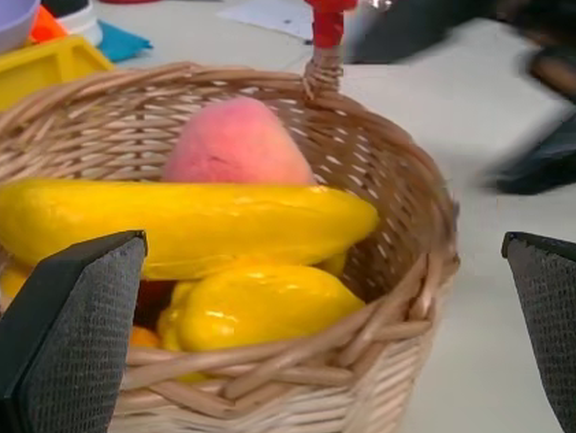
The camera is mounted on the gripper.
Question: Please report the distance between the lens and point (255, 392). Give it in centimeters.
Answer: approximately 13.9 centimeters

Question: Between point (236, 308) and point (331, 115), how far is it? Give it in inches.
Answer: approximately 4.9 inches

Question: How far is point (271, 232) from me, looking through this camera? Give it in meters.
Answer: approximately 0.197 meters

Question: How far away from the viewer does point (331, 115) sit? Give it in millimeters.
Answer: approximately 271 millimeters

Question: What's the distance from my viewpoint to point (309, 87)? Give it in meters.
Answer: approximately 0.268 meters

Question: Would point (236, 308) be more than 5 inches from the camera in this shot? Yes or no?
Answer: yes

